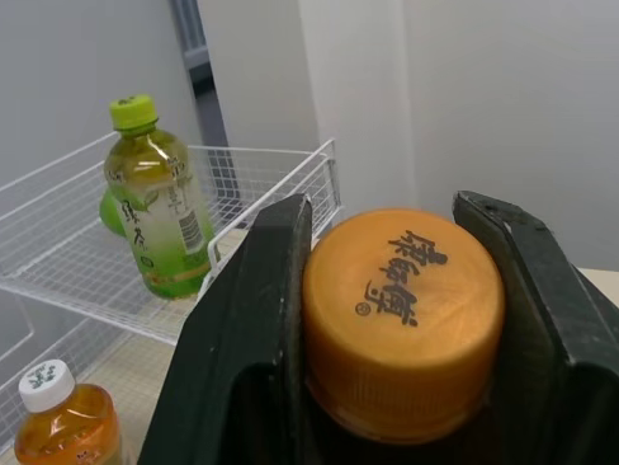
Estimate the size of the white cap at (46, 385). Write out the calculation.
True size ≈ 2.9 cm
Edge pixels: (36, 366), (56, 405)
Apparent size = √((56 − 36)² + (405 − 366)²) = 44 px
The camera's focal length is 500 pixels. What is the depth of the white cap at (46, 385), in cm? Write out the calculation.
Distance from the camera = focal length × true size ÷ apparent size = 500 × 2.9 ÷ 44 = 33.0 cm
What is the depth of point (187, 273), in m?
0.369
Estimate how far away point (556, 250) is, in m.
0.072
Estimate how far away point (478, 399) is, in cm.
7.1
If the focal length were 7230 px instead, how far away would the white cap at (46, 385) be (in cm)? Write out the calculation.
Distance from the camera = focal length × true size ÷ apparent size = 7230 × 2.9 ÷ 44 = 476.5 cm
